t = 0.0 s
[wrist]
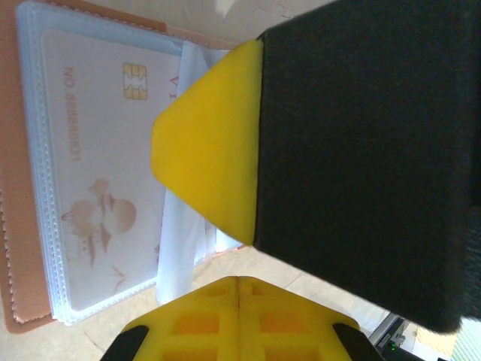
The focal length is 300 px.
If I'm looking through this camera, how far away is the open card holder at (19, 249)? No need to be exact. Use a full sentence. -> The estimated depth of the open card holder at (19, 249) from the camera is 0.09m.
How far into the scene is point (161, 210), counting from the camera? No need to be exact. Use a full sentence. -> Looking through the camera, point (161, 210) is about 0.12m away.
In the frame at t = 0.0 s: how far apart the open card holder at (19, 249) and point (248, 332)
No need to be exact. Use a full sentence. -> Measured point to point, the open card holder at (19, 249) and point (248, 332) are 0.08m apart.
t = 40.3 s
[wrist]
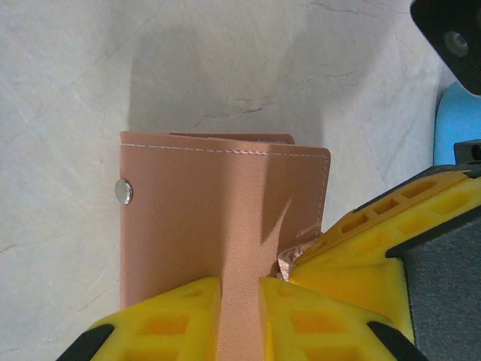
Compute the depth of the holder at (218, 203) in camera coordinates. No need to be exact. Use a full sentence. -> From the viewpoint of this photo, the holder at (218, 203) is 0.08m away.
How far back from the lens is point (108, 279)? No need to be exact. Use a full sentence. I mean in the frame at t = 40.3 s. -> From the lens, point (108, 279) is about 0.09m away.
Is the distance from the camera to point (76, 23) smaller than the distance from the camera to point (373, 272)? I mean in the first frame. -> no
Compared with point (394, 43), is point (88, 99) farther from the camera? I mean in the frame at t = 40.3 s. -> no
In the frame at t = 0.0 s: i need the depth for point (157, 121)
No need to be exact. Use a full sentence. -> The camera is separated from point (157, 121) by 0.07m.
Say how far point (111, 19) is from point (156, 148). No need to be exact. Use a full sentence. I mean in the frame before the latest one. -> The straight-line distance between point (111, 19) and point (156, 148) is 0.06m.
